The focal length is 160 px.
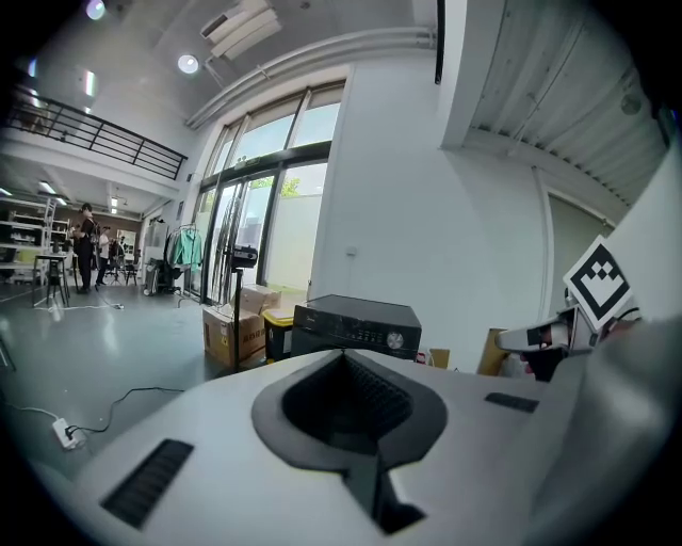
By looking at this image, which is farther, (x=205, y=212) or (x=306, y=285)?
(x=205, y=212)

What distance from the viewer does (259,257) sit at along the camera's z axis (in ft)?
6.849

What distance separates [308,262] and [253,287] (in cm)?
71.4

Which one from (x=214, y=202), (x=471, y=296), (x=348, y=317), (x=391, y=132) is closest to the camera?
(x=348, y=317)

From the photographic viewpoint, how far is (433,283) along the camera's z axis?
1226 millimetres

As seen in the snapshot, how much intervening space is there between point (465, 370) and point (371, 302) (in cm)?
112.9

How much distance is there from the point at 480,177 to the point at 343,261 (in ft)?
5.006

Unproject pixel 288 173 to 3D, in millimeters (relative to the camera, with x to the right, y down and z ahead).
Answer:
(-779, -1413, 2035)

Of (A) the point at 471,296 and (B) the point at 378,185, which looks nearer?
(A) the point at 471,296

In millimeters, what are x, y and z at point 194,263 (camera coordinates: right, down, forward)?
(-2844, -148, 2445)

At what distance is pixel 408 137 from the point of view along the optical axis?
1270mm

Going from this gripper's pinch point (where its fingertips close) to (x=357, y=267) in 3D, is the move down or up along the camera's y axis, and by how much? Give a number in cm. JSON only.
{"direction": "up", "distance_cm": 9.4}

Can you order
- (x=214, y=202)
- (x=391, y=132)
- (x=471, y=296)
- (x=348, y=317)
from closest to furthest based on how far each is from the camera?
1. (x=348, y=317)
2. (x=471, y=296)
3. (x=391, y=132)
4. (x=214, y=202)

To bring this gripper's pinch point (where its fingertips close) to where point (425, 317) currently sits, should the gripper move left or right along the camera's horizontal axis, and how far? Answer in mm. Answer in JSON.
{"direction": "right", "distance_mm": 690}

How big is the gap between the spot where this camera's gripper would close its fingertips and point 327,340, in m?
0.635

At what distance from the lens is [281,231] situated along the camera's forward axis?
2014mm

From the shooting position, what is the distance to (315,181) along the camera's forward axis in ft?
6.189

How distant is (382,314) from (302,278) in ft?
4.301

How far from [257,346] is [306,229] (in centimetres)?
142.0

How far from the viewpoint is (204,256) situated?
251.4 cm

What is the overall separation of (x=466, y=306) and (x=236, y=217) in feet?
10.638

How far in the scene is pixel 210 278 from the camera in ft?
8.398

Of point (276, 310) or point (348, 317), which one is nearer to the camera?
point (348, 317)

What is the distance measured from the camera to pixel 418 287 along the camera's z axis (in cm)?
126.1

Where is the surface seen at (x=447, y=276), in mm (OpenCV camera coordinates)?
(863, 42, 1194)

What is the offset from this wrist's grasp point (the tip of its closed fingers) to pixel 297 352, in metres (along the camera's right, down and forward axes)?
(-0.233, 0.354, 0.635)

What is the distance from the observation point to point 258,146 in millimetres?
2248
